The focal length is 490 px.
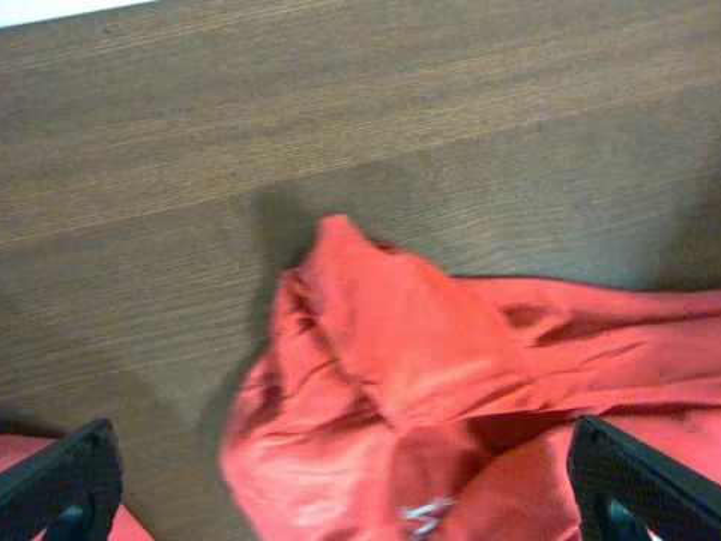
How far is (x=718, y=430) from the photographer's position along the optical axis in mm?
364

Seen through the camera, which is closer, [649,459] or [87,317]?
[649,459]

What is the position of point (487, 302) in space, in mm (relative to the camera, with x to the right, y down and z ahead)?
(91, 23, 356)

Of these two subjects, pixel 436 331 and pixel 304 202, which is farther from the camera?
pixel 304 202

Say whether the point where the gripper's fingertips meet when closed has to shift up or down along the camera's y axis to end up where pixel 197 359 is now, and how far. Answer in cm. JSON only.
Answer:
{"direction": "down", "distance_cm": 2.8}

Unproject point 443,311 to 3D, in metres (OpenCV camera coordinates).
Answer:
(0.055, 0.028, 0.328)

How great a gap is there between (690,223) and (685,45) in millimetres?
147

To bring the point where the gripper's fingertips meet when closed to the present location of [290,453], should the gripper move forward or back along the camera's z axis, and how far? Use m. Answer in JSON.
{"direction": "forward", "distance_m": 0.218}

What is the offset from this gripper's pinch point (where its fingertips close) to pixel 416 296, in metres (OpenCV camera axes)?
(0.040, -0.017, 0.228)

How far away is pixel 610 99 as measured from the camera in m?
0.392

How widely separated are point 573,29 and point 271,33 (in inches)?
9.39

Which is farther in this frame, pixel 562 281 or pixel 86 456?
pixel 562 281

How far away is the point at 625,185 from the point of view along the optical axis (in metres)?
0.391

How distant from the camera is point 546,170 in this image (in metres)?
0.380

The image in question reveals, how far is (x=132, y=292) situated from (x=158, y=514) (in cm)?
15.2

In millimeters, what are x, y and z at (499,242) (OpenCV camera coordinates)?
(105, -21, 372)

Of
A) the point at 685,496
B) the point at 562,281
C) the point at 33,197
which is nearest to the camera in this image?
the point at 685,496

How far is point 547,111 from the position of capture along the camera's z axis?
0.383 metres

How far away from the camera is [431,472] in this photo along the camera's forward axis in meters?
0.338

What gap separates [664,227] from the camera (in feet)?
1.293

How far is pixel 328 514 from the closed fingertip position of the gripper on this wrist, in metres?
0.259

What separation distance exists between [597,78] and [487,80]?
93 mm

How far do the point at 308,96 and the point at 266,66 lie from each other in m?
0.037

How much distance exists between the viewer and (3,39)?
324 mm

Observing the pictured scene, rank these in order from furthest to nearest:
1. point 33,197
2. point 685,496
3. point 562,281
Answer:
point 562,281 → point 33,197 → point 685,496

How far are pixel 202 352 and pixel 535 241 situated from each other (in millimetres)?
259

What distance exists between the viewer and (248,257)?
34.3cm
